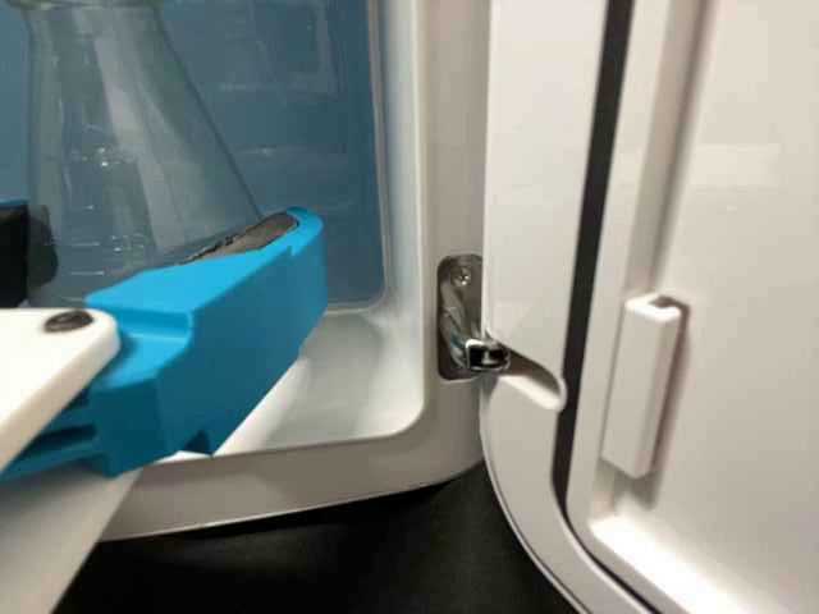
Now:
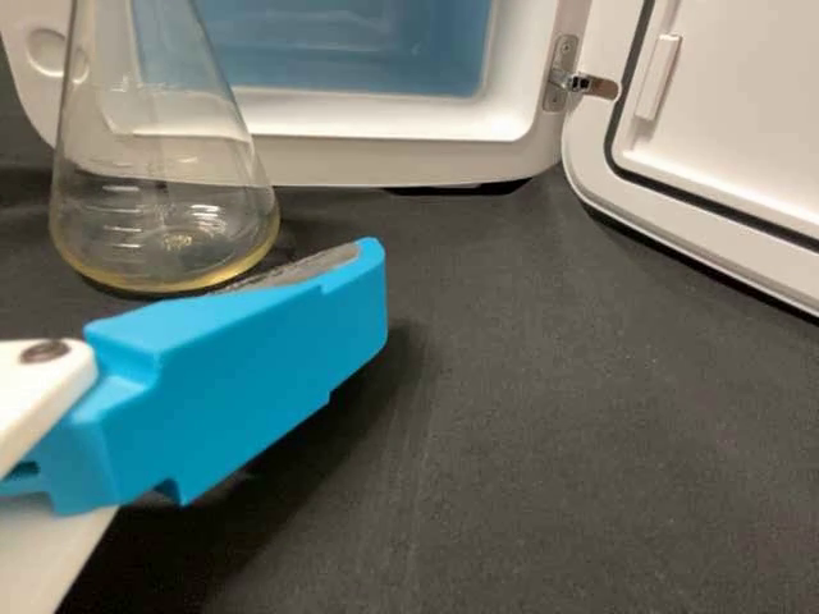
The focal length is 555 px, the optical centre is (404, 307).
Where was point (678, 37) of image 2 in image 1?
[678, 309]
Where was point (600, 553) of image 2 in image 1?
out of view
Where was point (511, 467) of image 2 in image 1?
out of view
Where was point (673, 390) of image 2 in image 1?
out of view
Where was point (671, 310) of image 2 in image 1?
out of view
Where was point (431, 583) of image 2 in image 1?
out of view
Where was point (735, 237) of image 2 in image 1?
out of view
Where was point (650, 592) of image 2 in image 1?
out of view
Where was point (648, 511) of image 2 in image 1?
out of view
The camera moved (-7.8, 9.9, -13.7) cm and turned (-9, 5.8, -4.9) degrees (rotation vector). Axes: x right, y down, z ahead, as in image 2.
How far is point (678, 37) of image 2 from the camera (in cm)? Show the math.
In image 1: (678, 309)
Lens distortion: small
Without the rotation = (678, 309) rotated by (9, -5.8, 4.9) degrees = (616, 243)
Disparity in y = 243 - 37 = 206 px
Pixels from centre = 243 - 307 = -64 px
Depth = (focal length * move down - pixels from centre * move ahead) / disparity = (555 * 9.9 - (-64) * (-13.7)) / 206 = (5494.5 - 876.8) / 206 = 4617.7 / 206 = 22.4 cm
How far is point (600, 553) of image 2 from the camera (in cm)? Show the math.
In image 1: out of view, so can't triangulate
Depth ≈ 12.2 cm
